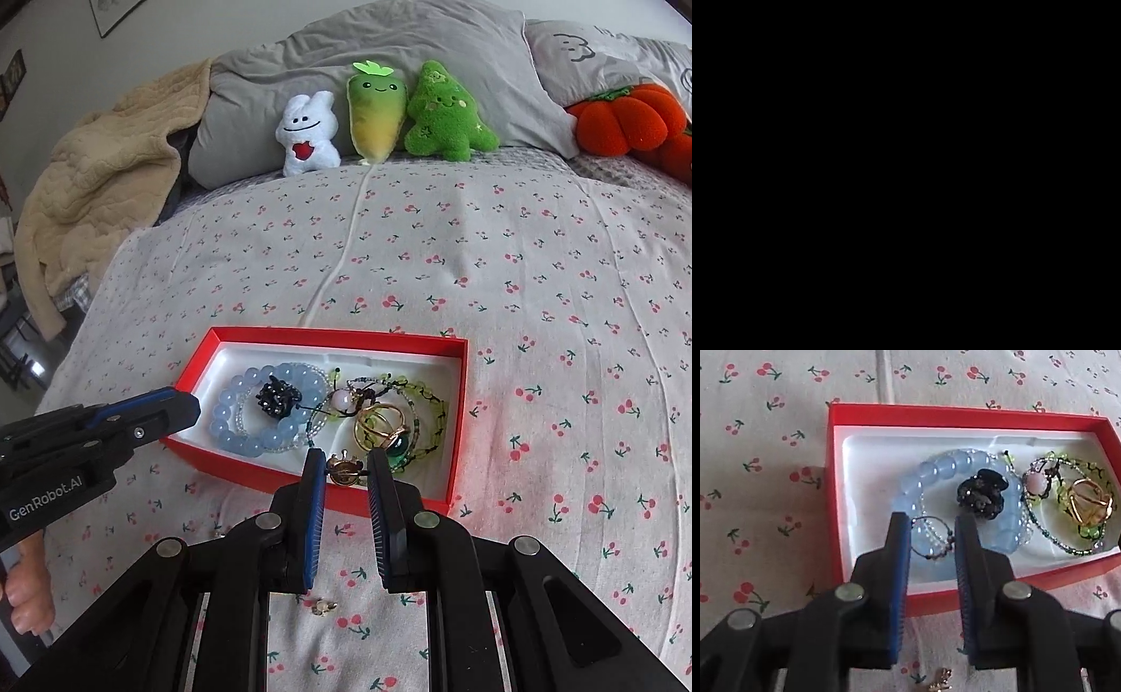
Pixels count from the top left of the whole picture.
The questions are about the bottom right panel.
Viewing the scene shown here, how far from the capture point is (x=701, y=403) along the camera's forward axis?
19.5 cm

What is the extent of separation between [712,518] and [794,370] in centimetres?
11.6

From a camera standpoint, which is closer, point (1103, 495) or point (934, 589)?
point (934, 589)

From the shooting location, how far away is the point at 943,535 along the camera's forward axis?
164 mm

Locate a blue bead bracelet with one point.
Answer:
[940,469]

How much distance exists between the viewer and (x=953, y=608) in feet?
0.566

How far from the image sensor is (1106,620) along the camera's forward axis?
0.071 m

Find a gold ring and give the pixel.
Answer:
[1085, 508]

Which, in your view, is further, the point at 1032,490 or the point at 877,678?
the point at 1032,490

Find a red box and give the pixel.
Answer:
[932, 602]

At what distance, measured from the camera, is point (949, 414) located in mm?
171

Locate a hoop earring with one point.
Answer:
(928, 533)

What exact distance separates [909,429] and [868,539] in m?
0.061

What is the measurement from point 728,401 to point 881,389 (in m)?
0.105

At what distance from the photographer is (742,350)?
214 mm

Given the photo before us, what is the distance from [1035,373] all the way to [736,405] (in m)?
0.236

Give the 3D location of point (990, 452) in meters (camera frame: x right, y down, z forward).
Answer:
(0.043, -0.036, 0.187)

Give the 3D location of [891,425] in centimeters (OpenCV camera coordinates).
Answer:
(-0.9, -4.7, 17.1)

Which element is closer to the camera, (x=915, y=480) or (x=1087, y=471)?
(x=915, y=480)

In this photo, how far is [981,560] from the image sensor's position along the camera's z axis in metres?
0.096

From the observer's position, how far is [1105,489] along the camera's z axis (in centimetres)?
19.4
